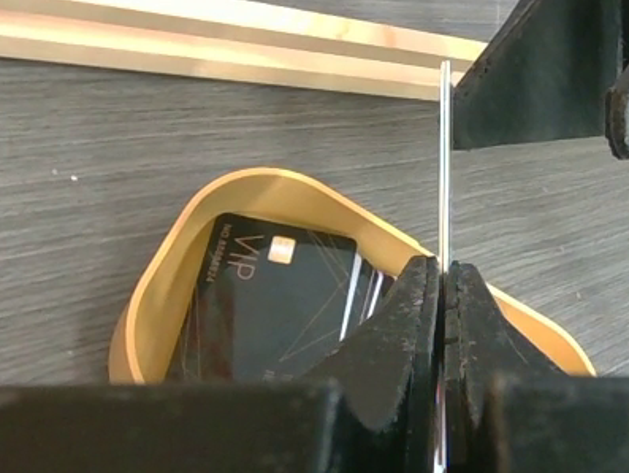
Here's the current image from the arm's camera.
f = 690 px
Operator: What's the range from the camera to pixel (x=48, y=132)?
A: 17.3 centimeters B: 27.4 centimeters C: 43.3 centimeters
Robot: B
Operator: the depth at pixel (x=274, y=91)?
A: 48.6 centimeters B: 109.3 centimeters C: 32.4 centimeters D: 72.9 centimeters
Robot: C
Operator: From the viewpoint of this shot, is pixel (x=485, y=23) under 70 centimeters away?
A: No B: Yes
Robot: B
Operator: Find the distance between pixel (x=523, y=0) and pixel (x=376, y=284).
A: 5.9 centimeters B: 8.6 centimeters C: 12.6 centimeters
Robot: C
Operator: Quick sanity check: pixel (x=545, y=46) more than 36 centimeters out from the camera?
A: No B: Yes
Robot: A
